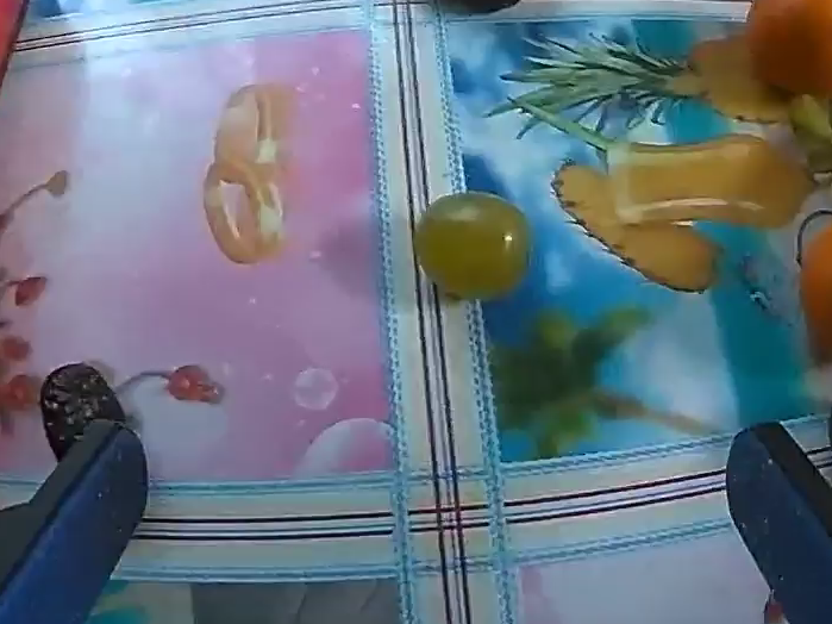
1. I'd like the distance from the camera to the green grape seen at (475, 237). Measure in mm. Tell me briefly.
The camera sees the green grape seen at (475, 237) at a depth of 147 millimeters.
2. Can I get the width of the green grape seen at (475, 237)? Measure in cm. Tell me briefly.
The width of the green grape seen at (475, 237) is 2.3 centimeters.
